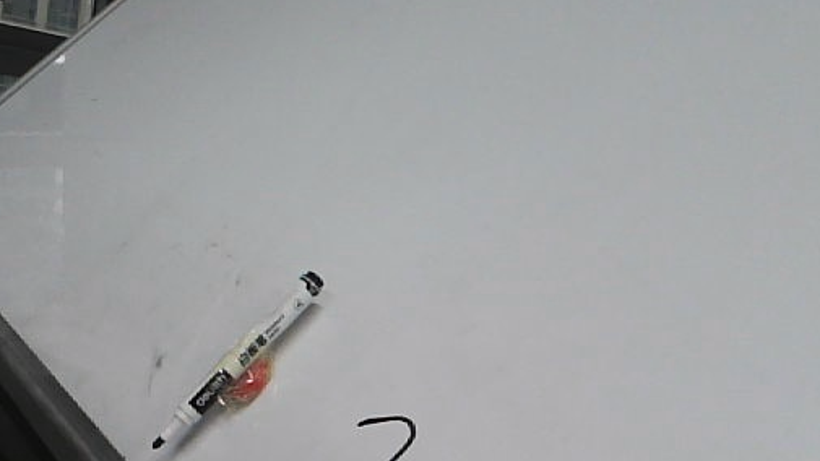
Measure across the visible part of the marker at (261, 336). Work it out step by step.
True size ≈ 13.5 cm
Edges: (154, 448), (319, 276)
Size in pixels = √((319 − 154)² + (448 − 276)²) = 238 px
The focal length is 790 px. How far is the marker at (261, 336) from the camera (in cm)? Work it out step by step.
Distance from the camera = focal length × true size / size in pixels = 790 × 13.5 / 238 = 44.8 cm
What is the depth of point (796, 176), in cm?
39.4
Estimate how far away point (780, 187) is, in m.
0.394
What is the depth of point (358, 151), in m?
0.560
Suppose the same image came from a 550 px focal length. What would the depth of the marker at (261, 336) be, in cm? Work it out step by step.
Distance from the camera = focal length × true size / size in pixels = 550 × 13.5 / 238 = 31.2 cm
